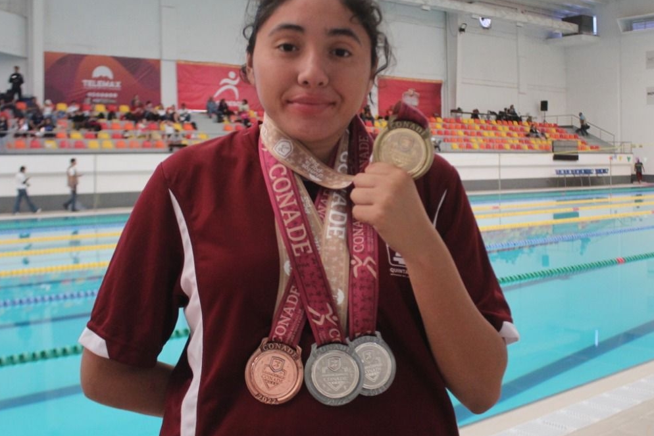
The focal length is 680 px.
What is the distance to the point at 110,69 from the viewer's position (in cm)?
1780

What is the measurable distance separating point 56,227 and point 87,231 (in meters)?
1.01

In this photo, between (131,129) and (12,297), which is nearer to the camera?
(12,297)

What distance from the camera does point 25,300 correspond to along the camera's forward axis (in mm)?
5966

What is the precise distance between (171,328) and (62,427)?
2698 mm

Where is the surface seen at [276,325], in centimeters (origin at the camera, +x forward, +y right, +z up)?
(100, -7, -16)

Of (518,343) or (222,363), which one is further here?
(518,343)

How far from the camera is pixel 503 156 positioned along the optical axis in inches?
826

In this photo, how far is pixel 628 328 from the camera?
5.02 meters

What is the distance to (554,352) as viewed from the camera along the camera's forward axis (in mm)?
4555

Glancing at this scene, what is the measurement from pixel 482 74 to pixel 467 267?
25.6 metres

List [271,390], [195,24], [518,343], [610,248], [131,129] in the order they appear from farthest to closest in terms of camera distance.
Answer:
[195,24], [131,129], [610,248], [518,343], [271,390]

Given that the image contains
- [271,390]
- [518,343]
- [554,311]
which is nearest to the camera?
[271,390]

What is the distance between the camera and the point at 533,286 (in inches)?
250

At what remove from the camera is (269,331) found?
1000 mm

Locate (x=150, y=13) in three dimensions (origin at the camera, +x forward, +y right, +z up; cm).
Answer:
(1852, -477, 554)

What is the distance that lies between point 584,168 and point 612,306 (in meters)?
18.6

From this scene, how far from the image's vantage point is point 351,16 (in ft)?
3.51

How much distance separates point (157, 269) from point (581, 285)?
6.07 meters

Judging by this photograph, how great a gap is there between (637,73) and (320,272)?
28.7 meters

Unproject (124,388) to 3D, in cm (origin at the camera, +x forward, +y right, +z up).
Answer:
(112, -33, -27)

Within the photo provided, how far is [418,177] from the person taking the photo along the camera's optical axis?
0.96 metres

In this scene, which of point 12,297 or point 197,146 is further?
point 12,297
